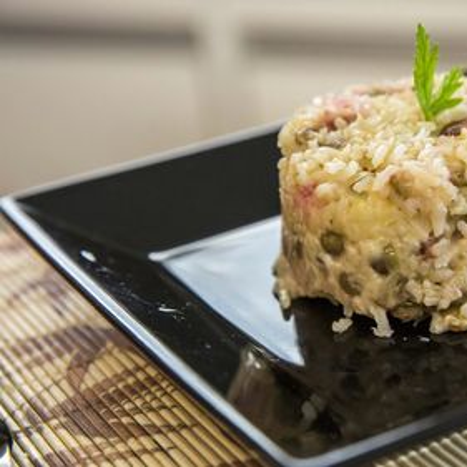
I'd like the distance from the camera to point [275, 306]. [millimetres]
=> It's roughly 524 millimetres from the lens.
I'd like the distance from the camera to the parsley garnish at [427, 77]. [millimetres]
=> It's roughly 516 millimetres from the lens.
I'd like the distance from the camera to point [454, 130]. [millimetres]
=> It's roughly 508 millimetres from the lens.
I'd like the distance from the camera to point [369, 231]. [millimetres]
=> It's roughly 494 millimetres from the lens.
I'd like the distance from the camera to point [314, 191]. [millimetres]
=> It's roughly 501 millimetres from the lens.
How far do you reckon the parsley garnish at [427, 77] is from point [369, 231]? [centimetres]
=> About 5.4 centimetres.
